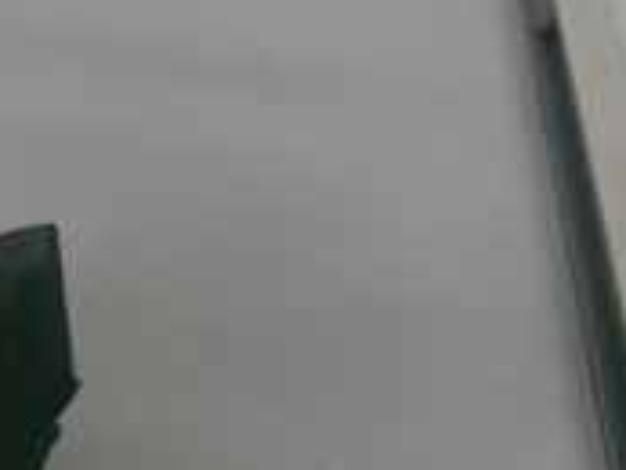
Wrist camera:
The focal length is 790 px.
### Pixel (x=74, y=421) closer than pixel (x=396, y=99)?
Yep.

### Pixel (x=291, y=142) closer than pixel (x=189, y=442)?
Nope.

### Pixel (x=573, y=327) closer than pixel (x=486, y=23)?
Yep.

### what's the real distance pixel (x=573, y=327) to pixel (x=74, y=421)
Measure in centimeters. Just the number.
9.4

### How far is pixel (x=609, y=413) from me, looking through this camera? Measure in centimeters. Just the number.
14.2

